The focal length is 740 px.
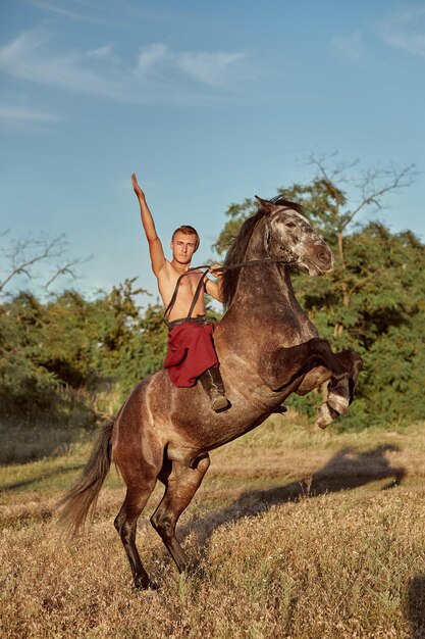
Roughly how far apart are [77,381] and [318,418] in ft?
88.2

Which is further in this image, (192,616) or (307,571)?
(307,571)

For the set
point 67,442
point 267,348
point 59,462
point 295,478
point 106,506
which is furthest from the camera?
point 67,442

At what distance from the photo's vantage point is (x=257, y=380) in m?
6.20

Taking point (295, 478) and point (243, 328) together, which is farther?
point (295, 478)

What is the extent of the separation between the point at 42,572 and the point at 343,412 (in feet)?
10.7

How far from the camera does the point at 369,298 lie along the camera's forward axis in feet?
77.7

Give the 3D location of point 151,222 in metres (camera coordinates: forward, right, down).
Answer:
(6.92, -0.57, -0.91)

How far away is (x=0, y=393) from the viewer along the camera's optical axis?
26.0 metres

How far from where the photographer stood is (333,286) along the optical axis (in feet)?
76.1

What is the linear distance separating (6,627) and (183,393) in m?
2.39

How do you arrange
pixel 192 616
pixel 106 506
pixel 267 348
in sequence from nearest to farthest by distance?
pixel 192 616
pixel 267 348
pixel 106 506

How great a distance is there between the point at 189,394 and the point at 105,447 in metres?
1.69

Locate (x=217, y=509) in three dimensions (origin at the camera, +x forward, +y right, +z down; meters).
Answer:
(10.81, 0.07, 2.79)

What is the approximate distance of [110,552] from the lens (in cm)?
789

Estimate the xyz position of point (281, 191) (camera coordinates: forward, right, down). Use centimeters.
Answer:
(2278, 214, -395)

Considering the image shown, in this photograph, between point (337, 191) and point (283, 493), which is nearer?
point (283, 493)

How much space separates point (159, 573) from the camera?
7.08m

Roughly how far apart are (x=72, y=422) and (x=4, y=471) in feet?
28.8

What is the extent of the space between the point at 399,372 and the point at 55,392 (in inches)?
491

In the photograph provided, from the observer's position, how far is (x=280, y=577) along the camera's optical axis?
20.7ft

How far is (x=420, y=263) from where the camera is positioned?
25.6m

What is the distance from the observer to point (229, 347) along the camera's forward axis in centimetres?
640
